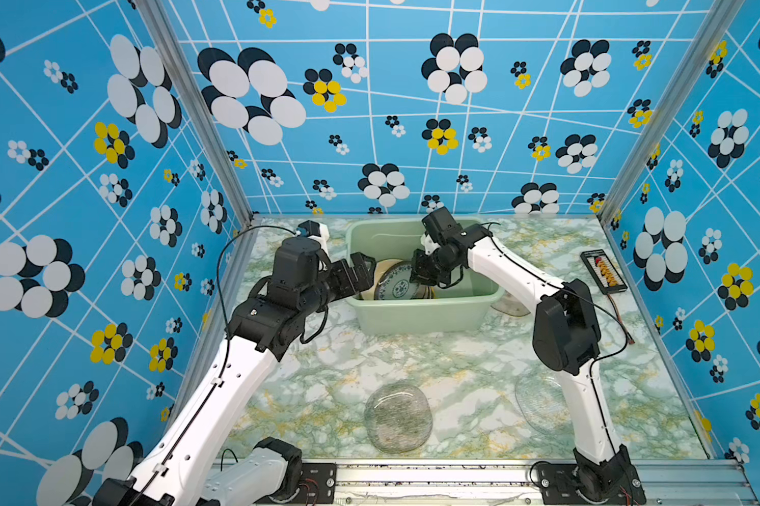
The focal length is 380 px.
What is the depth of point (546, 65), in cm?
90.5
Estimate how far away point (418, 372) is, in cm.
90.3
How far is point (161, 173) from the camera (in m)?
0.852
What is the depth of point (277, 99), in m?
0.962
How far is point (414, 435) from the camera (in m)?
0.811
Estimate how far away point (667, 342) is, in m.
0.983
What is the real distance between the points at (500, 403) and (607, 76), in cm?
82.1
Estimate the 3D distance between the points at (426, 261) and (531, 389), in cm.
38.7
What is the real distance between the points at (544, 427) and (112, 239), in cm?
95.6
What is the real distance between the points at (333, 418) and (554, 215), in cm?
94.0
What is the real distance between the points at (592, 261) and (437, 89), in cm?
65.4
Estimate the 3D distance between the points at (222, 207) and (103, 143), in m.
0.452
